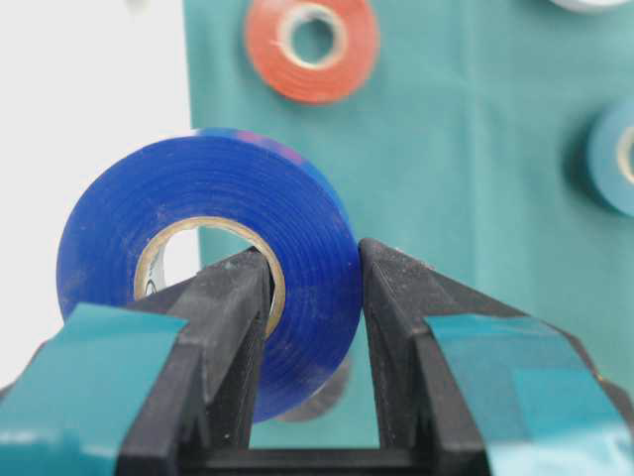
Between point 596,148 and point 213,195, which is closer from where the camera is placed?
point 213,195

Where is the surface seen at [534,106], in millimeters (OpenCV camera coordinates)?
(138, -77, 384)

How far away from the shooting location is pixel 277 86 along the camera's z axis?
37.0cm

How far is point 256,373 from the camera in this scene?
142 mm

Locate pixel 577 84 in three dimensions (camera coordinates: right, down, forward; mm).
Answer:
(163, -90, 382)

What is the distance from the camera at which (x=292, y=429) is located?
0.40 m

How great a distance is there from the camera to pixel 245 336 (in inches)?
5.10

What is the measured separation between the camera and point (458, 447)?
7.0 centimetres

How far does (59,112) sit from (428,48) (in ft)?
0.76

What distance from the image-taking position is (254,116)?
389 millimetres

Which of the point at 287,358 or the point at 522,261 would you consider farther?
the point at 522,261

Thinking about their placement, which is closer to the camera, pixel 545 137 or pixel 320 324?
pixel 320 324

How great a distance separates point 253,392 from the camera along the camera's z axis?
0.14 m

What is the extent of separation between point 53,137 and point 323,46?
17.6cm

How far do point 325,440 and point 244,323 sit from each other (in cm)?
29.8

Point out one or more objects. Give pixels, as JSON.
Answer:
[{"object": "blue tape roll", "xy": [208, 258]}]

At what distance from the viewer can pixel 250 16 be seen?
0.37 m

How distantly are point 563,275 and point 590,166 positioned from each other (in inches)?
2.70
